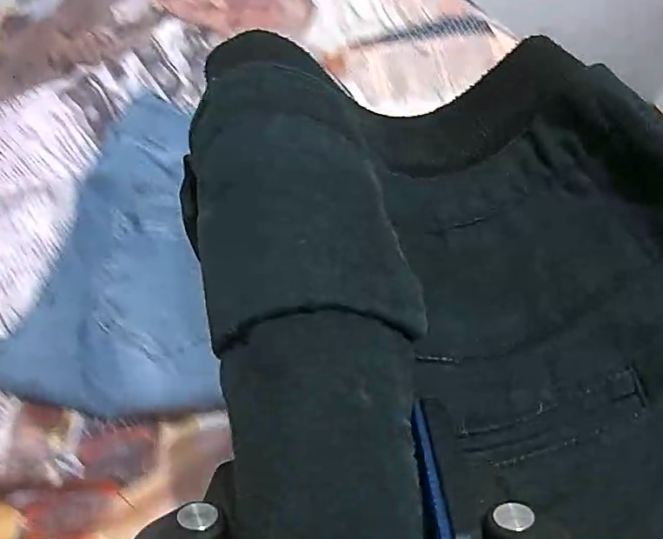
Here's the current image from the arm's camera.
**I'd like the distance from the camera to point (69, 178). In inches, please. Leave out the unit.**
17.2

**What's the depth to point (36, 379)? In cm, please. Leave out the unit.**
32.1

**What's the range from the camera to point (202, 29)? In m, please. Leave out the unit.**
0.567

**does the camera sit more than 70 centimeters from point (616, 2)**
Yes

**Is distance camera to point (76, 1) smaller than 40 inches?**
Yes

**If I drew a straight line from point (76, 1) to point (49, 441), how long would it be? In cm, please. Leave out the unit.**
49.9

